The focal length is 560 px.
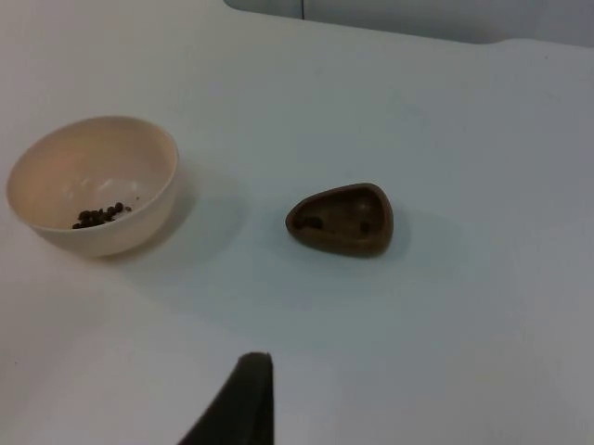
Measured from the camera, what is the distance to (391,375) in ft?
1.372

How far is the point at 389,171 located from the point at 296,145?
10.4cm

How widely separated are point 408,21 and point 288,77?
19.0 cm

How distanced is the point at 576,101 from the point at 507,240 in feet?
0.739

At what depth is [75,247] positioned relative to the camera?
0.464 m

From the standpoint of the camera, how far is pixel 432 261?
48.4 centimetres

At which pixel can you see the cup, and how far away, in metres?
(342, 220), 0.516 metres

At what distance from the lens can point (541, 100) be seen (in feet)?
2.033

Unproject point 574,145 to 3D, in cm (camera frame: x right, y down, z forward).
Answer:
(27.7, -9.4, 57.0)

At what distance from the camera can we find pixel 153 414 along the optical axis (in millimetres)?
411

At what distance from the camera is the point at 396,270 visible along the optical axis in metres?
0.481

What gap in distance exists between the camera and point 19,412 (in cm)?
41.9

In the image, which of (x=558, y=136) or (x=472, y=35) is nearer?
(x=558, y=136)

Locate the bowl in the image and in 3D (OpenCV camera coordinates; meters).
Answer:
[94,184], at (-0.196, -0.053, 0.554)

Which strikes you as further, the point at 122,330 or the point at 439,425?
the point at 122,330

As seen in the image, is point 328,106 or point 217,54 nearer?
point 328,106

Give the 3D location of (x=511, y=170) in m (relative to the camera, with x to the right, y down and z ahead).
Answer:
(0.209, -0.067, 0.551)

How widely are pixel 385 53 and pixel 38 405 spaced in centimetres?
53.9

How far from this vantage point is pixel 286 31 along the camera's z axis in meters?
0.747
